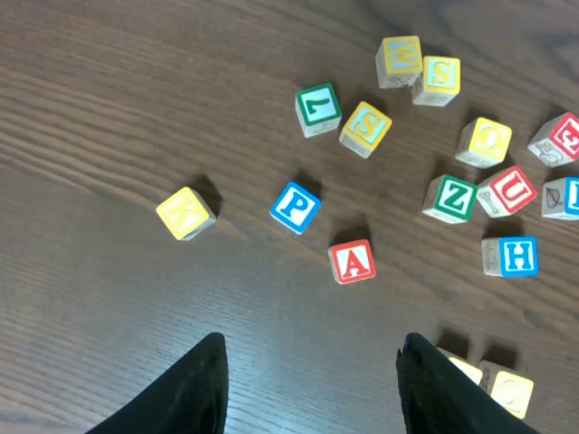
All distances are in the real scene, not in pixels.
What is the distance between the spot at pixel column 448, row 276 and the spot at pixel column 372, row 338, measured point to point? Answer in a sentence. It's about 8.3 centimetres.
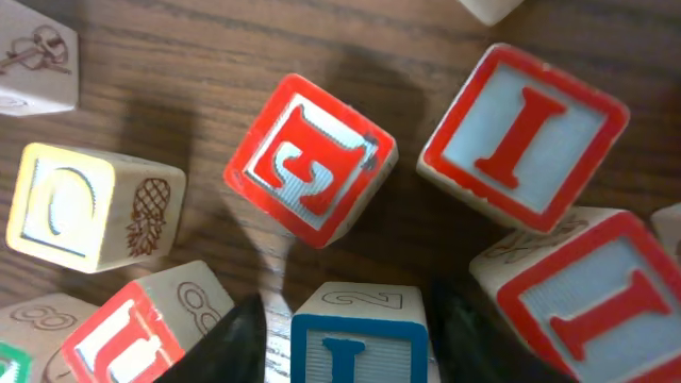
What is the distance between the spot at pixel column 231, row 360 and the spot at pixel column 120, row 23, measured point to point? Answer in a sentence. It's about 12.4 centimetres.
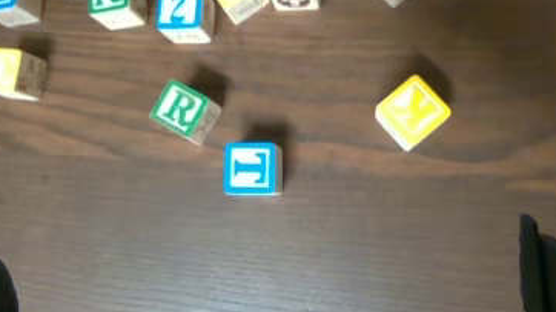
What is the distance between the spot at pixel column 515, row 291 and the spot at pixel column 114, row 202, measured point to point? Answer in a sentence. It's about 25.3 centimetres.
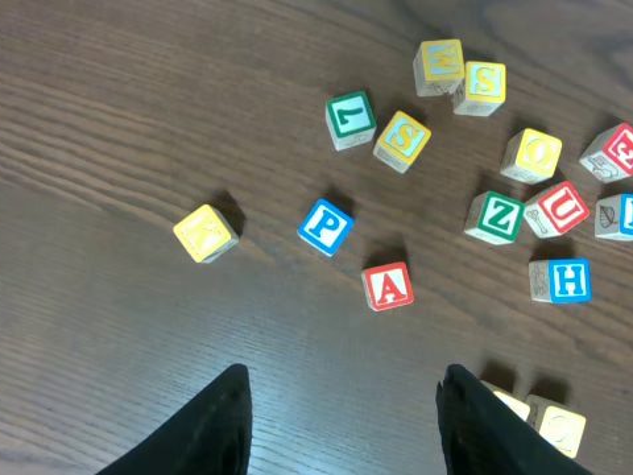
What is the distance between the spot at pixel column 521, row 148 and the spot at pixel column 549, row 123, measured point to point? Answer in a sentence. It's about 5.8 centimetres.
